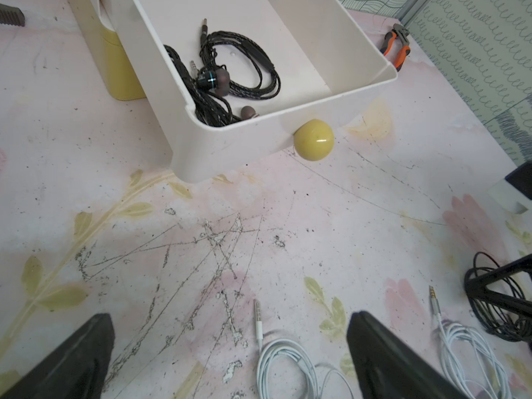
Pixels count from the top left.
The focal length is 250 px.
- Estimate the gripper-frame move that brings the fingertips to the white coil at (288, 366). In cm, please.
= right 5, down 13, forward 6
